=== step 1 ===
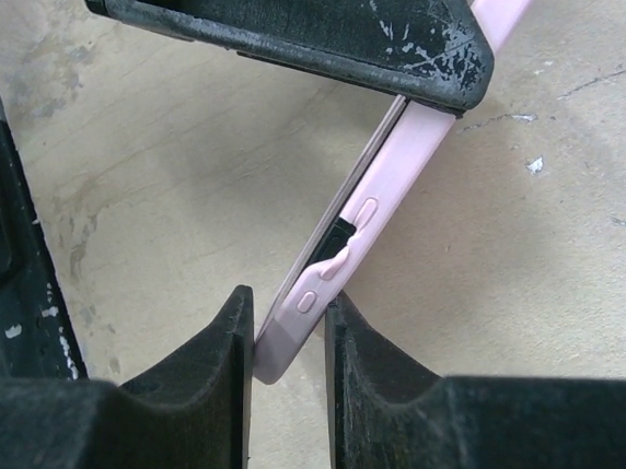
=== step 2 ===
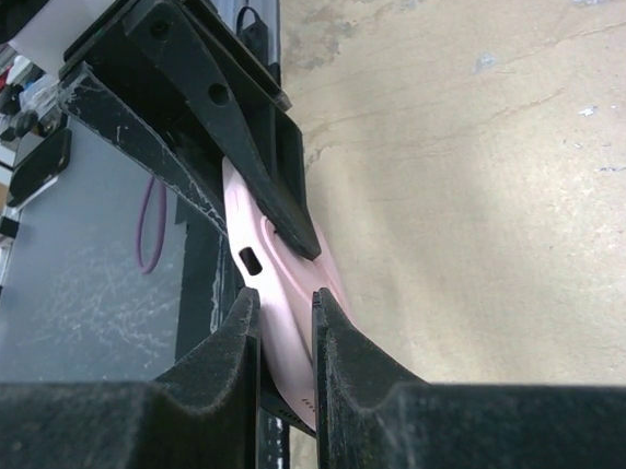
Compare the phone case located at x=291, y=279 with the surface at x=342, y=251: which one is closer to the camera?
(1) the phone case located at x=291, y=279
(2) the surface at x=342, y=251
(1) the phone case located at x=291, y=279
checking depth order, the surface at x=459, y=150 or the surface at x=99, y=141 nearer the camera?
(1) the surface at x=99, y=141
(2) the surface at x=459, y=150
(2) the surface at x=459, y=150
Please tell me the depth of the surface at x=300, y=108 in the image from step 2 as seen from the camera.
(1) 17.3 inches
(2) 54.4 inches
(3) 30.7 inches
(1) 17.3 inches
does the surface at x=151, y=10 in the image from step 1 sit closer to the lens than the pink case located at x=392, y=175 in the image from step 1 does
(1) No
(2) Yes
(2) Yes
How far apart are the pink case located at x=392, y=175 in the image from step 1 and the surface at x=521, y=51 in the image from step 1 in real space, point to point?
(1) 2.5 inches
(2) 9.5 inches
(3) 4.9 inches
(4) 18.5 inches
(3) 4.9 inches
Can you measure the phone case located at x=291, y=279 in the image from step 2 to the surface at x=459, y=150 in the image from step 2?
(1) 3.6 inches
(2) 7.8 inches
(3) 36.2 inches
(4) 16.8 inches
(2) 7.8 inches
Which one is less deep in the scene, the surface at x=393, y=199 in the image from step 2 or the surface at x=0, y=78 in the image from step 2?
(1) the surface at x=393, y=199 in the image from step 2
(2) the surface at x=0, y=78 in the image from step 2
(1) the surface at x=393, y=199 in the image from step 2
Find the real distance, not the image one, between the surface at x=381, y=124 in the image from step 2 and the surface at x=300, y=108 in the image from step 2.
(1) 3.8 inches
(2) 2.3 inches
(1) 3.8 inches
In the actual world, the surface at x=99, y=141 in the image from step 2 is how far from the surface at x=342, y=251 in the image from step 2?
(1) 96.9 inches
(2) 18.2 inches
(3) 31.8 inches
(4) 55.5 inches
(2) 18.2 inches
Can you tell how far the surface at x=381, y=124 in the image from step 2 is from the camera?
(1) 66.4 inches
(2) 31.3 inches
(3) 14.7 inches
(3) 14.7 inches
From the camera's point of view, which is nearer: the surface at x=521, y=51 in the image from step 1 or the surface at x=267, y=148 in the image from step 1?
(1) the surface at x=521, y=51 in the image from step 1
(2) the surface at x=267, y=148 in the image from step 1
(1) the surface at x=521, y=51 in the image from step 1
